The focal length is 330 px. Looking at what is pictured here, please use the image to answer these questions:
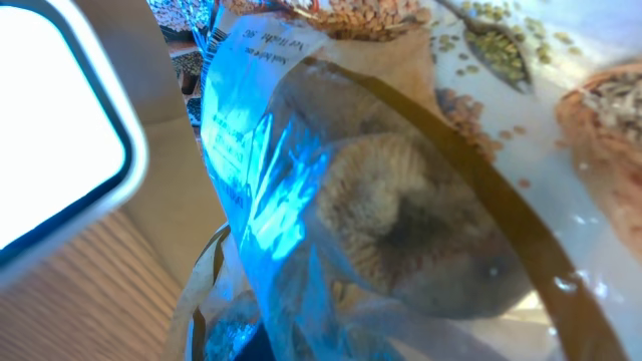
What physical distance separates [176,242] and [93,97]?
0.646 feet

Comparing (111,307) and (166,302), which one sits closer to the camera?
(111,307)

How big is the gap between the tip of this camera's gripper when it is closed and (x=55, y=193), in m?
0.098

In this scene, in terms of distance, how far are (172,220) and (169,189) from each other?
0.037m

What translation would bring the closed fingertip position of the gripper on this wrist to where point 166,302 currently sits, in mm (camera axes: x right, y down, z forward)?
(-127, 69, 176)

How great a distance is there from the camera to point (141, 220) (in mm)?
256

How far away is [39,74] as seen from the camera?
0.351ft

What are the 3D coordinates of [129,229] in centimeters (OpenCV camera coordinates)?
(-14.2, 3.8, 24.3)

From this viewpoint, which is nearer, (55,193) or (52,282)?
(55,193)

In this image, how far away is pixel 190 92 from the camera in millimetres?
116

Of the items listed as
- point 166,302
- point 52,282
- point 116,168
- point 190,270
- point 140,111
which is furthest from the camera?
point 190,270

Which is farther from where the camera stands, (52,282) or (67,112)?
(52,282)

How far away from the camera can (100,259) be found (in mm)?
214

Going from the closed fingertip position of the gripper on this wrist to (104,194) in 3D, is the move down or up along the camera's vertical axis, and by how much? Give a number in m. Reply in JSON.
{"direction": "up", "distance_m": 0.029}

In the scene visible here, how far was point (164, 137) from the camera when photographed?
0.231m

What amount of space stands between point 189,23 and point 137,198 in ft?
0.617

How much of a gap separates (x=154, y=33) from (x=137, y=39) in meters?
0.011

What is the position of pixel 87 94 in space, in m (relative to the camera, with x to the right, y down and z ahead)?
(-0.087, -0.032, 0.121)

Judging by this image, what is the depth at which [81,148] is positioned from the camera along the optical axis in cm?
12.0

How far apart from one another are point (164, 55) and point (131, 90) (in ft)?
0.113

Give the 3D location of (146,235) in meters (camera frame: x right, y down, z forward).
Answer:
(-0.137, 0.045, 0.260)

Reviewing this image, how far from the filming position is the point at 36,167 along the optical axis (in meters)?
0.107

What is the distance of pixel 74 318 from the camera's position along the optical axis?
19.1 centimetres

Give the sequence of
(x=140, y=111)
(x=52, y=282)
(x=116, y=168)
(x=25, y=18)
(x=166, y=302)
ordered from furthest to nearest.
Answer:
(x=166, y=302) > (x=140, y=111) > (x=52, y=282) > (x=116, y=168) > (x=25, y=18)

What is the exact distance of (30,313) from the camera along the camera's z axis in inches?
6.65

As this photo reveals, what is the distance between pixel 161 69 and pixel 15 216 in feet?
0.412
